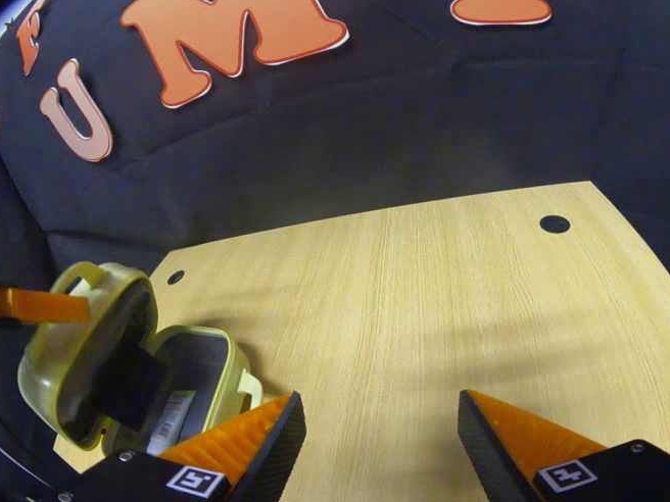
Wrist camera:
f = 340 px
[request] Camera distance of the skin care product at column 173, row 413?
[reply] It's 40.4 cm away.
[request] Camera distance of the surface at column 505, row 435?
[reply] It's 9.1 cm away.
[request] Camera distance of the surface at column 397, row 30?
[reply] It's 39.2 cm away.
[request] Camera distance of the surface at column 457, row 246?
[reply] It's 52.8 cm away.
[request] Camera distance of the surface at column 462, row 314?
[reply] It's 41.1 cm away.
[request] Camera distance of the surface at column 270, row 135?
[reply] It's 58.4 cm away.
